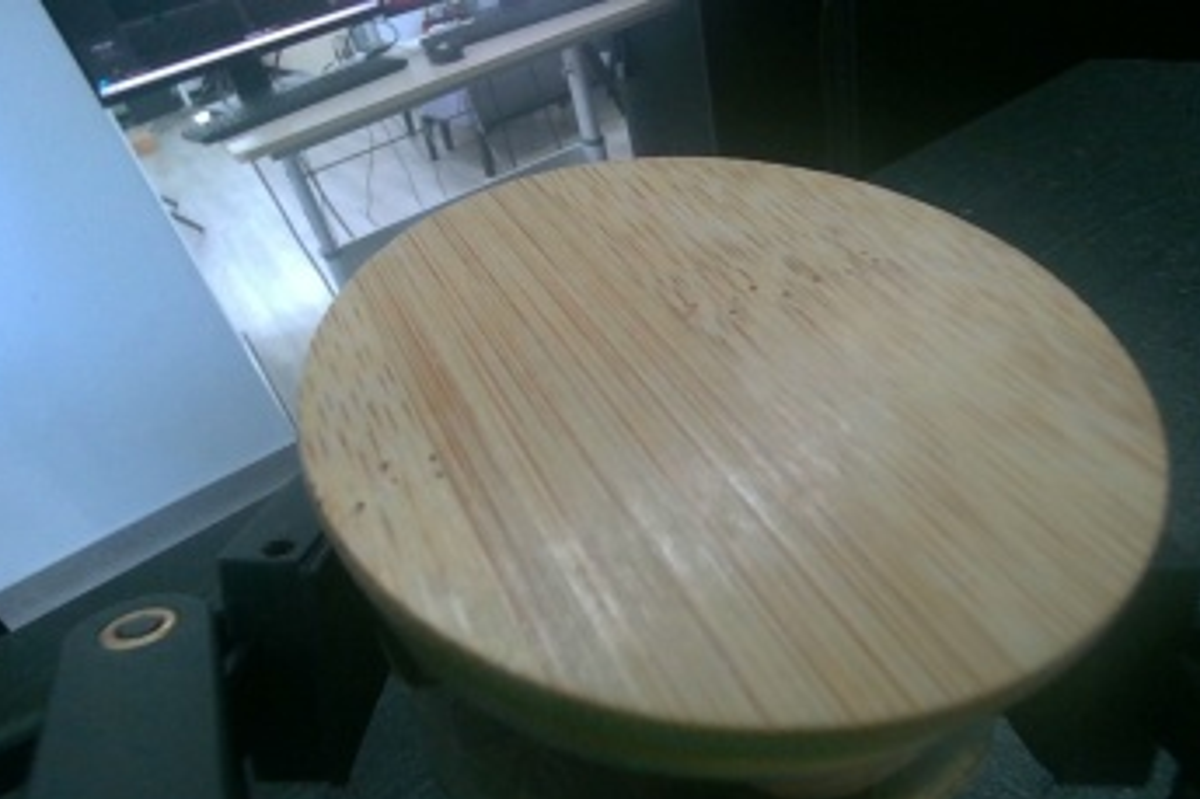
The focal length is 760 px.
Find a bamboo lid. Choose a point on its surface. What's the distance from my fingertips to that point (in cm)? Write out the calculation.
Where the fingertips would meet: at (667, 469), depth ≈ 11.4 cm
Bamboo lid: at (734, 455), depth ≈ 6.6 cm
Forward = object depth − fingertip depth = 6.6 − 11.4 = -4.8 cm
Right of the fingertips ≈ 0.2 cm
Down from the fingertips ≈ -0.4 cm
Distance = √(forward² + right² + down²) = √((-4.8)² + 0.2² + (-0.4)²) = 4.8 cm
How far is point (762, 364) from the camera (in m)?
0.075
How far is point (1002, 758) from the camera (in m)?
0.117
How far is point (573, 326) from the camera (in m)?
0.079
